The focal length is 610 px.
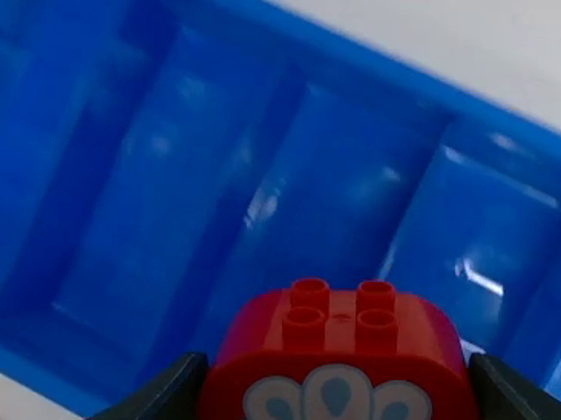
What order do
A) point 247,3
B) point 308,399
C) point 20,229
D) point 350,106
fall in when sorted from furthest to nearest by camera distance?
1. point 350,106
2. point 20,229
3. point 247,3
4. point 308,399

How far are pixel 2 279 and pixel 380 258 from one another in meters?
0.19

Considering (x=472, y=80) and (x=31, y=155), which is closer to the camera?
(x=472, y=80)

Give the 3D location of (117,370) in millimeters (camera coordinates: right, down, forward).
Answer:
(-82, 81, 310)

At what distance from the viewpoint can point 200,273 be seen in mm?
340

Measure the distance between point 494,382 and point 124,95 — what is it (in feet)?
0.89

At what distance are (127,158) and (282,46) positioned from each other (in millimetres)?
122

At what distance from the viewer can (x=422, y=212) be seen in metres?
0.32

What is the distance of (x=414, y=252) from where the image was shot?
0.32 metres

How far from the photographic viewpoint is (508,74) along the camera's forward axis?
31.9 cm

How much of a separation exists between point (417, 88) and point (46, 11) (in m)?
0.24

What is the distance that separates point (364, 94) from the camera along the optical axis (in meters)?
0.30

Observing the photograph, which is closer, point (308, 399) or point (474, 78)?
point (308, 399)

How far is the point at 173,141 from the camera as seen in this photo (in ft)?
1.16

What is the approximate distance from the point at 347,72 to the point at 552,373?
15.4 cm

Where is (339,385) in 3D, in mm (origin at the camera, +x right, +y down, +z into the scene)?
(12, 37, 123)

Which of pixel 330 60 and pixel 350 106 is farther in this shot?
pixel 350 106

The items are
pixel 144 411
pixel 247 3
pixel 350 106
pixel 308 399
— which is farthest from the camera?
pixel 350 106

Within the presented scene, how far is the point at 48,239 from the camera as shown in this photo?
0.33 m

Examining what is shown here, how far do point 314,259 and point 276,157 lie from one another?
0.06 meters

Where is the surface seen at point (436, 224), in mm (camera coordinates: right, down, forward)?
(83, 8, 318)

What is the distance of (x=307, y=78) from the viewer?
33.0cm

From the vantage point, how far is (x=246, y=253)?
13.34 inches
